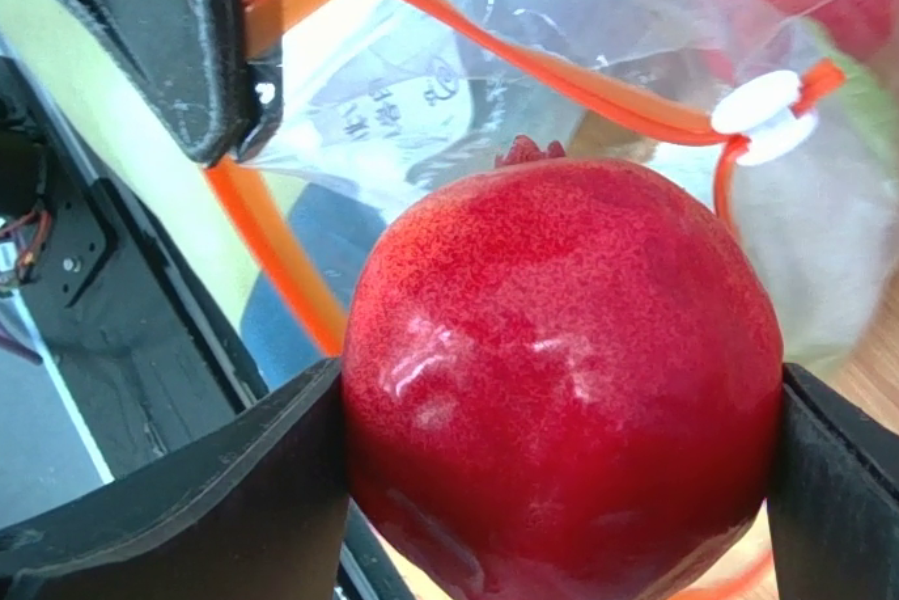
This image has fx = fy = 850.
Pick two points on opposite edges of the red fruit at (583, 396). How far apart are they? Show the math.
Real size ~ 6.5 cm
Edge pixels: (344, 350), (775, 433)
Size in the image = sqrt((775 - 344)**2 + (433 - 350)**2) = 439 px
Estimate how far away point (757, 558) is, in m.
0.353
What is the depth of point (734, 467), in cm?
11.9
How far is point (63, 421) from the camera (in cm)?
58.7
